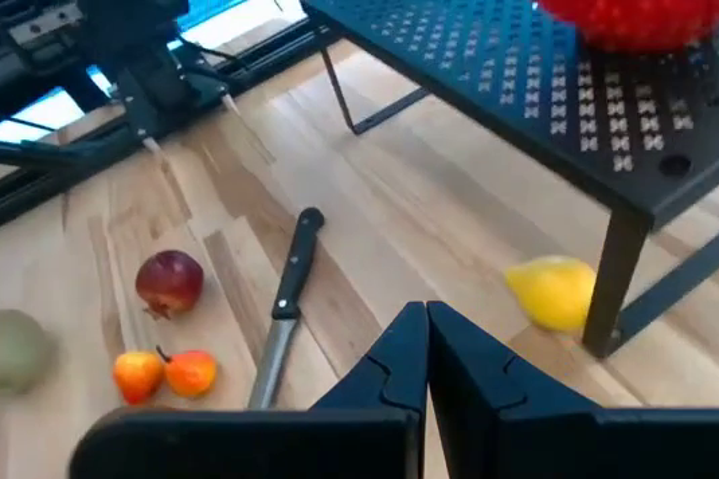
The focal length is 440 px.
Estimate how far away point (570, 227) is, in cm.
31.6
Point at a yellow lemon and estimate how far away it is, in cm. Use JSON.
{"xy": [550, 282], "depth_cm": 25.4}
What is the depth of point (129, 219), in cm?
45.4
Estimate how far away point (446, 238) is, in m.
0.34
